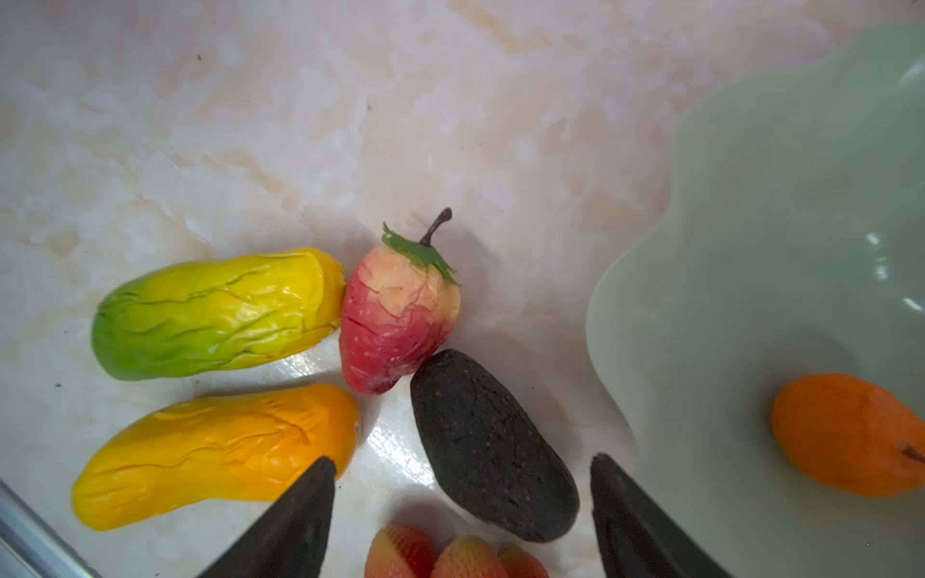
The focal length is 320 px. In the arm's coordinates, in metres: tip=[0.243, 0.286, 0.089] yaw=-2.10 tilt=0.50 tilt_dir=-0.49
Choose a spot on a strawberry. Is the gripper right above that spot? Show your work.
Strawberry: pixel (398, 321)
Going straight down, the gripper lands at: (458, 424)
Gap right in the image ≈ -0.023 m
Gap up in the image ≈ 0.040 m
Image right, in the arm's axes = (cos(yaw), sin(yaw)) = (cos(-2.10), sin(-2.10)) = (-0.505, -0.863)
Image up, in the arm's axes = (-sin(yaw), cos(yaw)) = (0.863, -0.505)
Move = gap right × image right + gap up × image up = -0.023 × (-0.505, -0.863) + 0.040 × (0.863, -0.505) = (0.046, 0.000) m
Target = tip + move = (0.243, 0.286) + (0.046, 0.000) = (0.289, 0.286) m
Distance to move = √(0.046² + 0.000²) = 0.046 m
Lined up (within 0.02 m)? 0.046 ≥ 0.02, so no
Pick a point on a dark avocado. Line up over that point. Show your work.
Dark avocado: pixel (490, 446)
Going straight down, the gripper lands at: (458, 424)
Gap right in the image ≈ 0.013 m
Gap up in the image ≈ -0.009 m
Image right, in the arm's axes = (cos(yaw), sin(yaw)) = (cos(-2.10), sin(-2.10)) = (-0.505, -0.863)
Image up, in the arm's axes = (-sin(yaw), cos(yaw)) = (0.863, -0.505)
Move = gap right × image right + gap up × image up = 0.013 × (-0.505, -0.863) + (-0.009) × (0.863, -0.505) = (-0.014, -0.007) m
Target = tip + move = (0.243, 0.286) + (-0.014, -0.007) = (0.229, 0.279) m
Distance to move = √((-0.014)² + (-0.007)²) = 0.016 m
Lined up before moving (within 0.02 m)? 0.016 < 0.02, so yes
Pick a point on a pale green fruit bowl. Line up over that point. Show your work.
Pale green fruit bowl: pixel (760, 240)
Going straight down, the gripper lands at: (458, 424)
Gap right in the image ≈ 0.156 m
Gap up in the image ≈ 0.075 m
Image right, in the arm's axes = (cos(yaw), sin(yaw)) = (cos(-2.10), sin(-2.10)) = (-0.505, -0.863)
Image up, in the arm's axes = (-sin(yaw), cos(yaw)) = (0.863, -0.505)
Move = gap right × image right + gap up × image up = 0.156 × (-0.505, -0.863) + 0.075 × (0.863, -0.505) = (-0.014, -0.173) m
Target = tip + move = (0.243, 0.286) + (-0.014, -0.173) = (0.229, 0.113) m
Distance to move = √((-0.014)² + (-0.173)²) = 0.174 m
Lined up before moving (within 0.02 m)? 0.174 ≥ 0.02, so no
